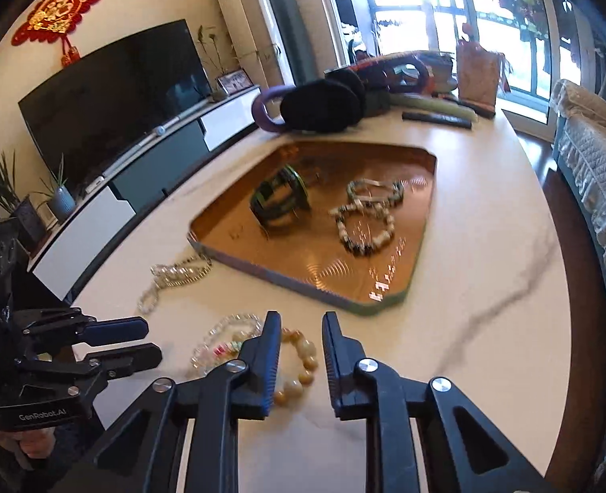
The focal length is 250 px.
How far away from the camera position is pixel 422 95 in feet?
1.585

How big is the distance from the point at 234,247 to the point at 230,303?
7.1 centimetres

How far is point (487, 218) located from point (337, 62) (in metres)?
2.104

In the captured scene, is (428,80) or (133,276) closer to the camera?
(133,276)

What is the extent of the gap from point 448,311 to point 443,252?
0.060 metres

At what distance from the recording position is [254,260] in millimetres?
240

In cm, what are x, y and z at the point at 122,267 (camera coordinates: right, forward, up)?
(-27.2, 29.7, -3.0)

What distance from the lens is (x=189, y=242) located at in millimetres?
292

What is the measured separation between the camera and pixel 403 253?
206 millimetres

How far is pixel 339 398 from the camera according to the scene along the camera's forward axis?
0.221ft

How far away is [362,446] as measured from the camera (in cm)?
11.0

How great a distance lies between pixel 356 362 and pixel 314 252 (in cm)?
15.5

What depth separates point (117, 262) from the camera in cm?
31.3

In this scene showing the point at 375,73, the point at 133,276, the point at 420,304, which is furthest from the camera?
the point at 375,73

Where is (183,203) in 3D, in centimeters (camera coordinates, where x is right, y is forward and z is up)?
(-20.1, 37.5, 7.3)

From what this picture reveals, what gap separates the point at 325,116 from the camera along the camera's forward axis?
0.393m

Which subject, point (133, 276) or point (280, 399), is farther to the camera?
point (133, 276)

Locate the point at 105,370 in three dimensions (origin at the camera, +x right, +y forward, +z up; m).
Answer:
(-0.116, 0.095, -0.071)

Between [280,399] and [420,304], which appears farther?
[420,304]

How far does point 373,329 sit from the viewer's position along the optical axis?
16.6 centimetres

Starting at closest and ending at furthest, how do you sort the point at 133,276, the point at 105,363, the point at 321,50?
the point at 105,363
the point at 133,276
the point at 321,50

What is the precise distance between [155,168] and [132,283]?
3.459 feet

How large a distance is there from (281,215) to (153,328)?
183 millimetres
